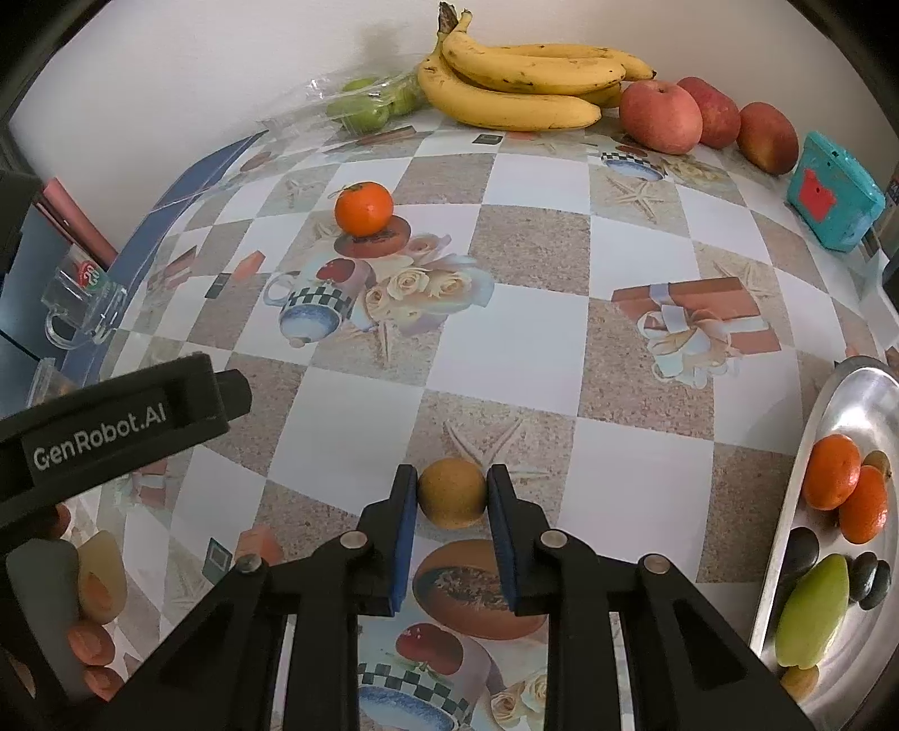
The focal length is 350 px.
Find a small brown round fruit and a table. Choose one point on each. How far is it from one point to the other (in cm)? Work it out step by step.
Small brown round fruit: at (451, 492), depth ≈ 11.2 cm
Table: at (562, 315), depth ≈ 15.4 cm
Gap across the image ≈ 8.7 cm
Depth gap = 15.4 - 11.2 = 4.2 cm
Total distance = √(gap across the image² + depth gap²) = √(8.7² + 4.2²) = 9.7 cm
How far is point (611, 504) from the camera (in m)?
0.119
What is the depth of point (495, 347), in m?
0.155
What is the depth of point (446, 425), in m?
0.145
